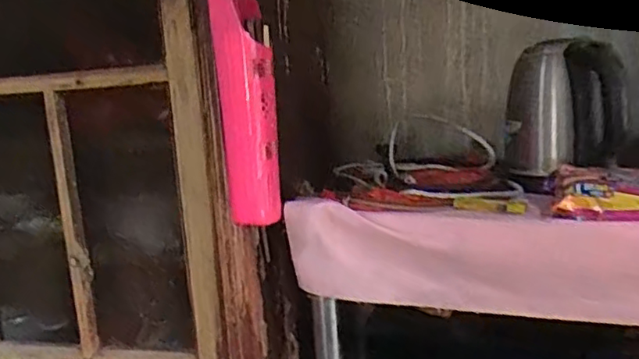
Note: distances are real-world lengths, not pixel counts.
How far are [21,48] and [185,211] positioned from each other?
0.417 metres

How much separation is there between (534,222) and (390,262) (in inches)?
6.56

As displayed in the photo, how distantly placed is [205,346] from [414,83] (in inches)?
24.90

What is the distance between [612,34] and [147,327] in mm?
979

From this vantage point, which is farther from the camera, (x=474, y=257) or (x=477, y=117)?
(x=477, y=117)

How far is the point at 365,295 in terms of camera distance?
74.3cm

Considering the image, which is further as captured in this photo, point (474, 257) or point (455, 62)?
point (455, 62)

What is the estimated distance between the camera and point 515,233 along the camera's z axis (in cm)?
67.3

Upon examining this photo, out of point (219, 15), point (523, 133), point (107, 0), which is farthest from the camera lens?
point (107, 0)

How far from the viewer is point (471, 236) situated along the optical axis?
2.253 feet

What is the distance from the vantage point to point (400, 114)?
1.169 meters

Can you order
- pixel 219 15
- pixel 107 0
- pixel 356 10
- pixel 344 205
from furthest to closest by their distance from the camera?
1. pixel 356 10
2. pixel 107 0
3. pixel 344 205
4. pixel 219 15

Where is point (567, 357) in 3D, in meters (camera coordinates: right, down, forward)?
(0.359, 0.258, 0.896)

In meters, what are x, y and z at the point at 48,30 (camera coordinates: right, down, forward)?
(-0.431, -0.238, 0.931)

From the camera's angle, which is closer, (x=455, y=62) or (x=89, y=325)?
(x=89, y=325)

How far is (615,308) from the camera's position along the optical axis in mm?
644

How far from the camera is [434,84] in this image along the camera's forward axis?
1.143 m

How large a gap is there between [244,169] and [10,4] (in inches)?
18.26

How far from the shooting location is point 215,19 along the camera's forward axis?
2.245ft

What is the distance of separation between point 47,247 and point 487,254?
34.89 inches

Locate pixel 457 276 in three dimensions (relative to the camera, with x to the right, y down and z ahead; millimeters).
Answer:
(155, 110, 691)

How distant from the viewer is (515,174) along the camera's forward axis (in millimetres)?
856

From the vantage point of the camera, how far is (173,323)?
1.145 m
